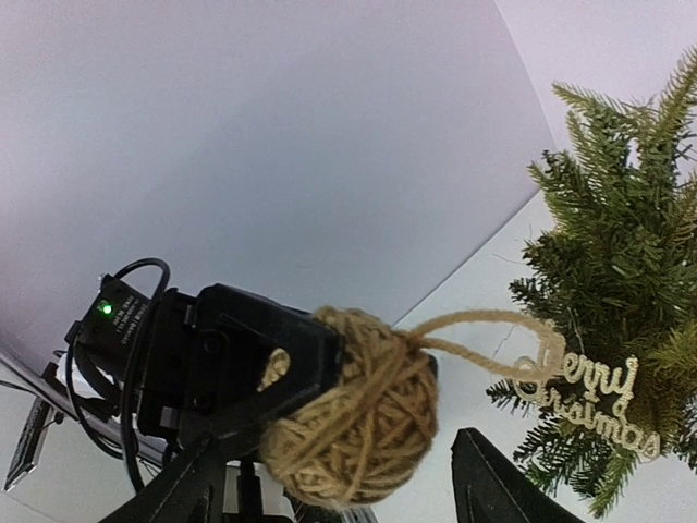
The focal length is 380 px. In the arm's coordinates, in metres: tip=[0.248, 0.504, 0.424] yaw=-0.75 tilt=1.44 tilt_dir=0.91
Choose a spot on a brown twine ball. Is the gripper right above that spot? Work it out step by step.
Brown twine ball: pixel (344, 451)
Spot straight below the gripper: (338, 453)
Gap right in the picture ≈ 0.011 m
Gap up in the picture ≈ -0.007 m
Picture right, in the arm's axes = (cos(yaw), sin(yaw)) = (cos(-0.75), sin(-0.75)) = (0.732, -0.682)
Picture up, in the arm's axes = (-sin(yaw), cos(yaw)) = (0.682, 0.732)
Move = gap right × picture right + gap up × picture up = 0.011 × (0.732, -0.682) + (-0.007) × (0.682, 0.732) = (0.003, -0.013) m
Goal = tip + move = (0.248, 0.504) + (0.003, -0.013) = (0.251, 0.491) m
Distance to move = √(0.003² + (-0.013)²) = 0.013 m
Lined up (within 0.02 m)? 0.013 < 0.02, so yes
